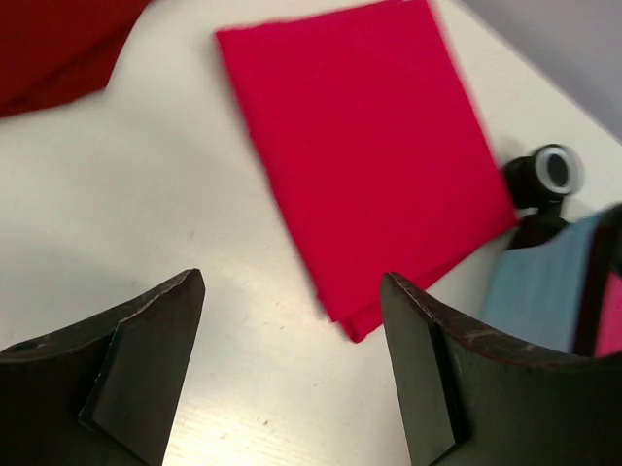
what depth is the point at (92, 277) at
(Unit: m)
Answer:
0.248 m
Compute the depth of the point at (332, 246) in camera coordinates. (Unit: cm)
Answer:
29.9 cm
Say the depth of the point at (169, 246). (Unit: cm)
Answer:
26.8 cm
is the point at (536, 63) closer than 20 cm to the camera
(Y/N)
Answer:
N
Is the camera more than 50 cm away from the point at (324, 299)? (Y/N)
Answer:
N
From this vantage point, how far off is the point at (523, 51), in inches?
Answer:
17.1 in
